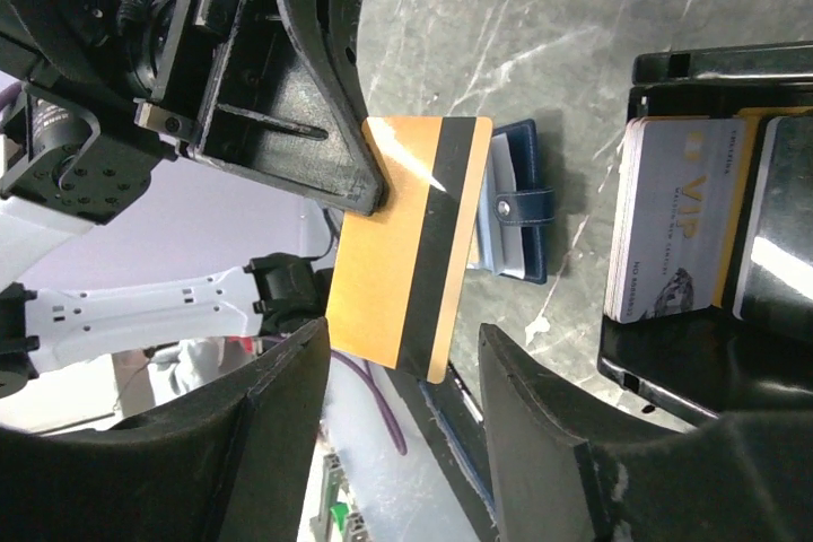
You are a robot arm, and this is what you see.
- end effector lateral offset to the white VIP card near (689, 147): Right by 113 mm.
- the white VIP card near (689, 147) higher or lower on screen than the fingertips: Higher.
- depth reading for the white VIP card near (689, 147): 195 mm.
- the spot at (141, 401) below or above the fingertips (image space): Below.
